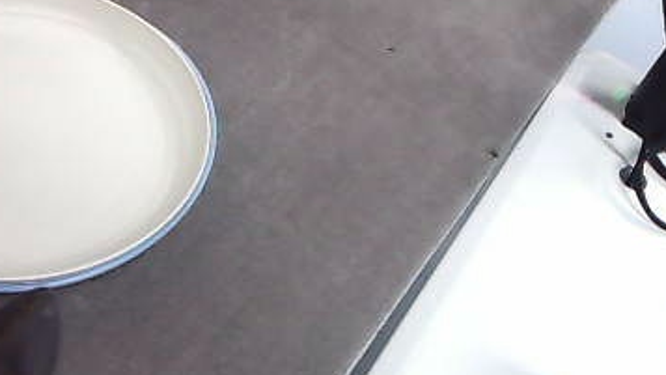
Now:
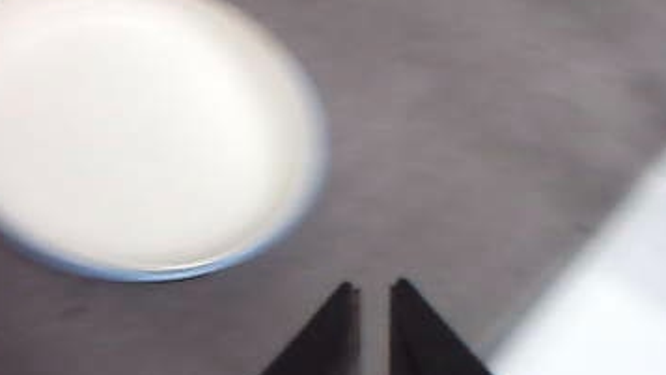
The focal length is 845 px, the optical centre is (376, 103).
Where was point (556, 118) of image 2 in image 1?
[455, 50]
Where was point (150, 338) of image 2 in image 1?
[70, 334]
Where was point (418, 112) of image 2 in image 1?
[316, 67]
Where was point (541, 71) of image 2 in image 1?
[435, 6]
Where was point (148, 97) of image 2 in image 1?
[35, 97]
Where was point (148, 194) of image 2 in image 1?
[49, 194]
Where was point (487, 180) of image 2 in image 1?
[392, 122]
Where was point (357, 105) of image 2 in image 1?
[253, 70]
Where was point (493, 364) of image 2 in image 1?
[416, 298]
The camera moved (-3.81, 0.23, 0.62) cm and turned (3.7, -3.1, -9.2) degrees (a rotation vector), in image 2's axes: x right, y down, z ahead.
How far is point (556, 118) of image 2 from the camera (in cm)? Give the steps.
Match in image 1: (455, 50)
Lens distortion: small
With the camera's turn undone = (455, 50) rotated by (-3.7, 3.1, 9.2) degrees = (504, 121)
Shift in x = 504 − 556 = -52 px
Pixels from centre = 504 − 376 = 128 px
Depth = (focal length × move right − pixels from centre × move ahead) / shift = (845 × (-3.81) − 128 × 0.62) / (-52) = (-3219.45 − 79.36) / (-52) = -3298.81 / (-52) = 63.4 cm
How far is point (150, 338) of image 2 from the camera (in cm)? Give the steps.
Match in image 1: (70, 334)
Lens distortion: small
With the camera's turn undone = (70, 334) rotated by (-3.7, 3.1, 9.2) degrees = (79, 340)
Shift in x = 79 − 150 = -71 px
Pixels from centre = 79 − 376 = -297 px
Depth = (focal length × move right − pixels from centre × move ahead) / shift = (845 × (-3.81) − (-297) × 0.62) / (-71) = (-3219.45 − (-184.14)) / (-71) = -3035.31 / (-71) = 42.8 cm
